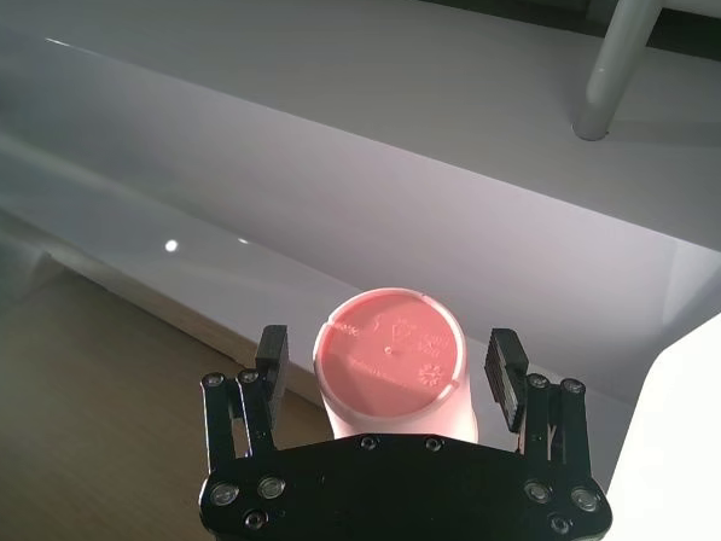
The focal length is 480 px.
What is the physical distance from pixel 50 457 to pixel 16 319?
0.440 meters

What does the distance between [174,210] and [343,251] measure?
2.063 feet

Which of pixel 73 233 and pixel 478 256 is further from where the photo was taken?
pixel 73 233

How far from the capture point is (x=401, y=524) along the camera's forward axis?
9.5 centimetres

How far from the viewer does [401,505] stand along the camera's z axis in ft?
0.325

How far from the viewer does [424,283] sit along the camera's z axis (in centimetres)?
99.9

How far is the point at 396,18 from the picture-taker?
0.893 m

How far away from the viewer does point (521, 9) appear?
0.878m

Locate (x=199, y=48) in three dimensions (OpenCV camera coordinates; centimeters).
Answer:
(-30.5, -42.0, 90.3)

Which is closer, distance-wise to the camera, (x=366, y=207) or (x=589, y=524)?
(x=589, y=524)

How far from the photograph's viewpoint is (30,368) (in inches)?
47.78

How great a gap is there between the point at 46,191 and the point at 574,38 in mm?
1569

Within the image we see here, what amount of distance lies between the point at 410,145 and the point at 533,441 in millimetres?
628

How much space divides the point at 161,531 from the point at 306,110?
35.03 inches

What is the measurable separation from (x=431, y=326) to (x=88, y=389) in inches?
49.41

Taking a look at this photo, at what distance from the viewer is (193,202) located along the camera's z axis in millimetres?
1298

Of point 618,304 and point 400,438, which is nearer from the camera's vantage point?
point 400,438

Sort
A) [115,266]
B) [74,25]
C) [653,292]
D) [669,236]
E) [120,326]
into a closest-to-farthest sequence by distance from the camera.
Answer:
[669,236], [653,292], [74,25], [120,326], [115,266]

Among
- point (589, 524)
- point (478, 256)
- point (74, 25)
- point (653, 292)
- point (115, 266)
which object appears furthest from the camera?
point (115, 266)

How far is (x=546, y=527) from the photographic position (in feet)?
0.317

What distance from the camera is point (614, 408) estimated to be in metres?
0.964

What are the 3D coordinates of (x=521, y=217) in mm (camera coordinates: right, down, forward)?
(233, -76, 693)

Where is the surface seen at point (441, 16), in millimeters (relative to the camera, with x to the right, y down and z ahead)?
(149, -470, 886)
